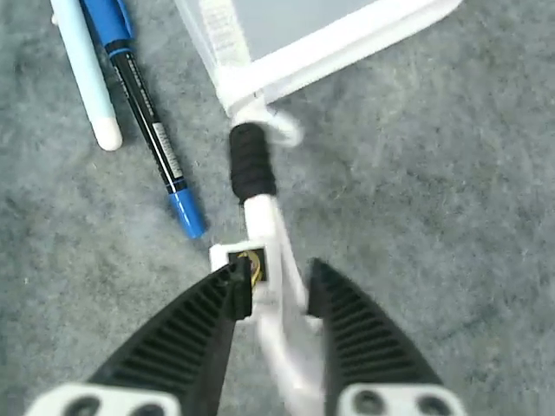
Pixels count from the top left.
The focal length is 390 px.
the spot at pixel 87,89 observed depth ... 7 in
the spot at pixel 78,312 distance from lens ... 8 in
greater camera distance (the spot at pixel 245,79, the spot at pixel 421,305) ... The spot at pixel 421,305
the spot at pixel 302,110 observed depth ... 8 in
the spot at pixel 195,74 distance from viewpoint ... 8 in
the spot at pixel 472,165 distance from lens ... 8 in
